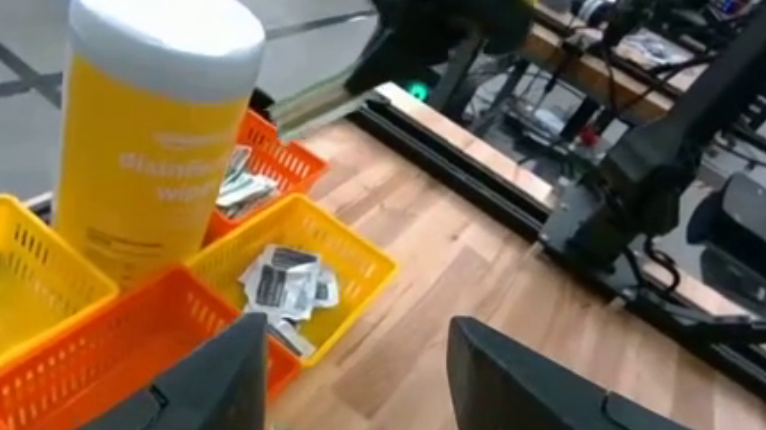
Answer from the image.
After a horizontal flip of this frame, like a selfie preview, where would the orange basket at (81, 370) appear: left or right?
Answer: right
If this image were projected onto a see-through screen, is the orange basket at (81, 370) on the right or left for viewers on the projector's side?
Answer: left
